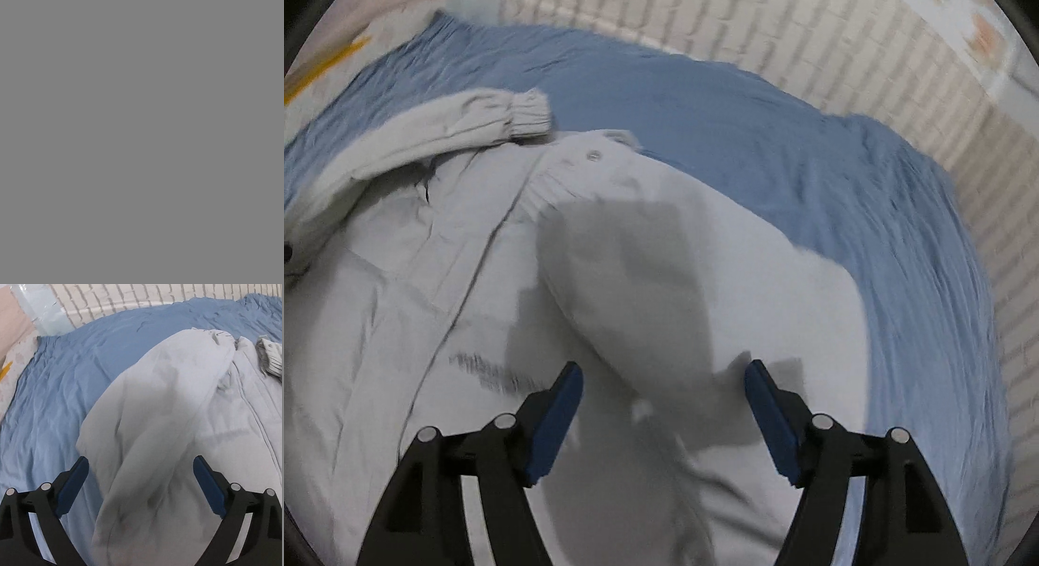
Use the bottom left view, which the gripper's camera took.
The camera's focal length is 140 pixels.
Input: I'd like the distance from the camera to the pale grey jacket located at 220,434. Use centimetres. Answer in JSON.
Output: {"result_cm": 16.5}
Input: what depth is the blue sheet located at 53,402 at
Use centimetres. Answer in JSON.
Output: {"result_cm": 35.7}
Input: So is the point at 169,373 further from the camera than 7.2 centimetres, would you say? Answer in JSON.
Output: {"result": true}
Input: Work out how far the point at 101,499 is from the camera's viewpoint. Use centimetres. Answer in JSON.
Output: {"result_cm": 18.1}
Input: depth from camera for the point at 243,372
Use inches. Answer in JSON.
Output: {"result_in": 7.2}
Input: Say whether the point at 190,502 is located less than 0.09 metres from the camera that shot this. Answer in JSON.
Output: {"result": false}
